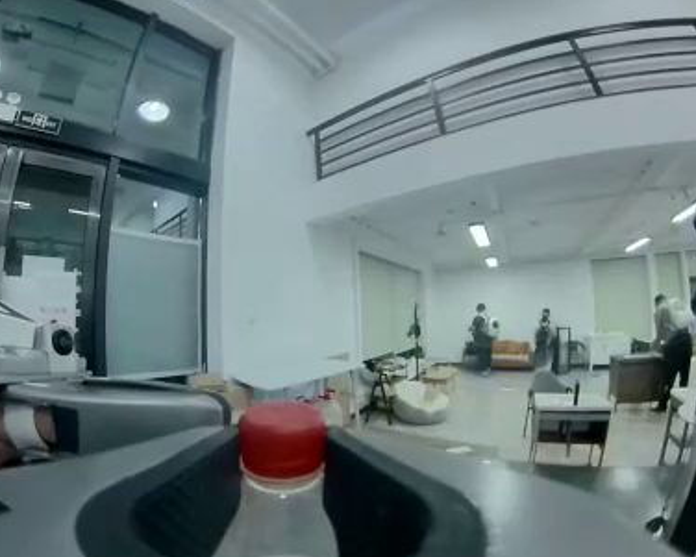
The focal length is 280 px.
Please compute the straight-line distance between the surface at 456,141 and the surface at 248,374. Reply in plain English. Taking depth into account, the surface at 456,141 and the surface at 248,374 are 2.867 m apart.
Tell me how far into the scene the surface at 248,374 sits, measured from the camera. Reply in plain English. Measured from the camera, the surface at 248,374 is 2.269 m away.
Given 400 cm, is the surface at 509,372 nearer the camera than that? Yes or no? no
